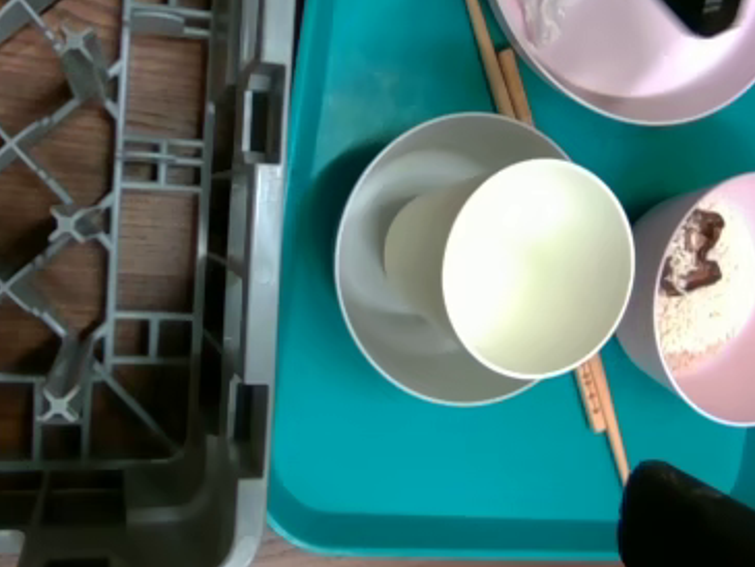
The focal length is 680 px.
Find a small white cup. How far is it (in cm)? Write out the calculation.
Pixel: (509, 247)
Edge pixels: (484, 179), (549, 375)
Apparent size = sqrt((549 - 484)^2 + (375 - 179)^2) = 206 px
Physical size ≈ 7.4 cm
Distance from the camera = focal length * physical size / apparent size = 680 * 7.4 / 206 = 24.4 cm
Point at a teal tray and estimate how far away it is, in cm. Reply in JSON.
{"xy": [412, 476], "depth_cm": 32.5}
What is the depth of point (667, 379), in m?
0.303
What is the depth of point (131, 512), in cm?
23.6
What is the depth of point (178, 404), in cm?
28.4
